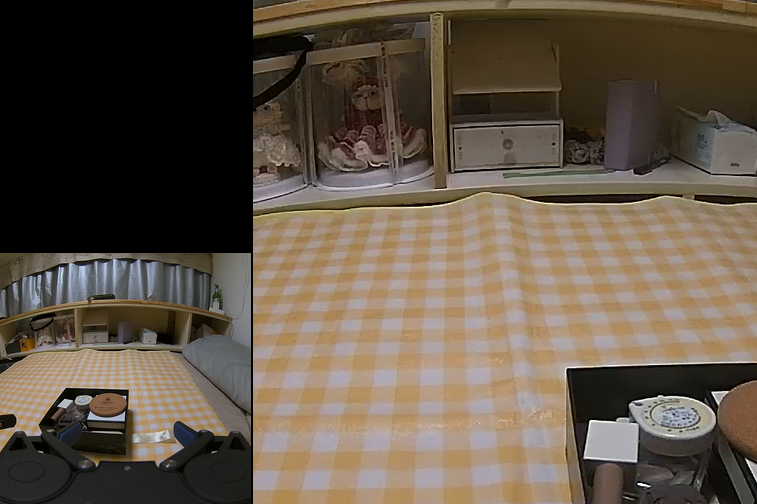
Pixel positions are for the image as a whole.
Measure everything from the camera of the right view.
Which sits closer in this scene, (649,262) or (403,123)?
(649,262)

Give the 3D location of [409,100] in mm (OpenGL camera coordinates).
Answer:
(-143, 230, -875)

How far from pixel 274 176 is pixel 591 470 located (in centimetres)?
75.4

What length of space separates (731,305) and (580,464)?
353 millimetres

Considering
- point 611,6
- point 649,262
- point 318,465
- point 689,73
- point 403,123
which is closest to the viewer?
point 318,465

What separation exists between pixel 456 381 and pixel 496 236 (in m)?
0.265

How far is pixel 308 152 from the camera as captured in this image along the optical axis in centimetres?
91.5

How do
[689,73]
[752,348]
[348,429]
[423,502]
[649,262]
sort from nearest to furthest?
[423,502], [348,429], [752,348], [649,262], [689,73]

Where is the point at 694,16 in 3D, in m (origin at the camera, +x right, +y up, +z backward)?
(0.248, 0.341, -0.771)

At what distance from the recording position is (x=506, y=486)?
0.375m

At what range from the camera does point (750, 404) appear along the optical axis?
357mm

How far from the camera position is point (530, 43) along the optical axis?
926 millimetres

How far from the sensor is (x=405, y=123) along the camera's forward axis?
88.3 cm

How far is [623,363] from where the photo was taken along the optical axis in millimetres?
509

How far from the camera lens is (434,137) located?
0.815 meters

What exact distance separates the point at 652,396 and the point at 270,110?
0.744m

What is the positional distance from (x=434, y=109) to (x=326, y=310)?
341 mm

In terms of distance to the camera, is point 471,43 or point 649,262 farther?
point 471,43

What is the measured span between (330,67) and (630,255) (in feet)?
1.789

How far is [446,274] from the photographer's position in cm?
65.3

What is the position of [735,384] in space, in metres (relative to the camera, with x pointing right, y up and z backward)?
(0.162, -0.089, -0.394)

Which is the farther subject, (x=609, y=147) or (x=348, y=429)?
(x=609, y=147)

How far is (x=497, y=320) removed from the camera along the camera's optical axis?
1.866ft
